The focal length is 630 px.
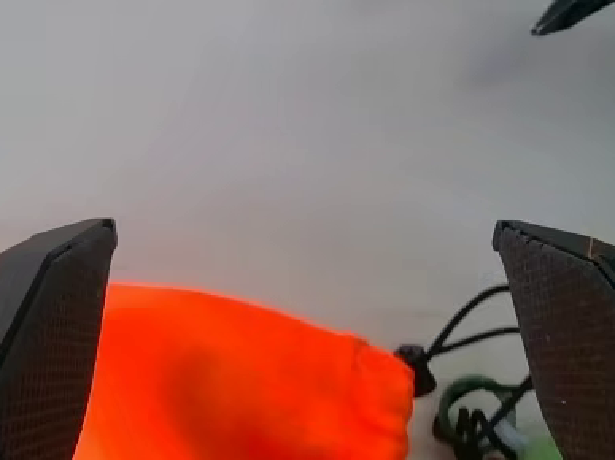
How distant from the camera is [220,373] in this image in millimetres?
152

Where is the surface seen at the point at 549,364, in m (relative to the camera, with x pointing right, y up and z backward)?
(0.033, -0.018, -0.090)

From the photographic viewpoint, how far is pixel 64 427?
0.076m

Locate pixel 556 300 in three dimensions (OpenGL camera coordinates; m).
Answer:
(0.033, -0.009, -0.087)

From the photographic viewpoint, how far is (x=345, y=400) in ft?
0.514

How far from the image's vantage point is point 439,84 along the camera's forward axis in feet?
0.941

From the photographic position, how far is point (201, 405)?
0.147 meters

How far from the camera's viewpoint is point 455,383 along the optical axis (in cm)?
19.6

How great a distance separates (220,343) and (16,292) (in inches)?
3.55

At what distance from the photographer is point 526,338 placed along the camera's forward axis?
9.8cm

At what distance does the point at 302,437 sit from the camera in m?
0.148

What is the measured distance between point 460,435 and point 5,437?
0.493 feet

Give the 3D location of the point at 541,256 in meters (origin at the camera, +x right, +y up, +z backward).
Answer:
(0.032, -0.004, -0.091)

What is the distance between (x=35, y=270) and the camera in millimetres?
74
